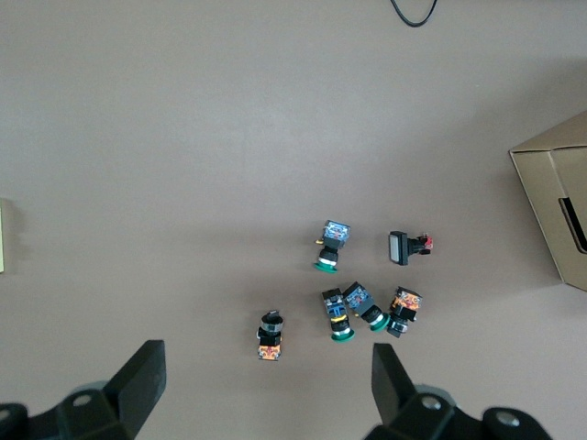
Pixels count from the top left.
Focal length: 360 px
distance camera point (225, 419) Answer: From the lens, point (225, 419) is about 60.4 cm away.
Depth of point (231, 383) from the viewer? Answer: The distance from the camera to point (231, 383) is 59.7 cm.
camera to point (559, 226) distance pls Answer: Along the camera's viewing axis, point (559, 226) is 52.9 cm out.
what is distance of point (570, 265) to the camera Answer: The distance between the lens and point (570, 265) is 54.5 cm.
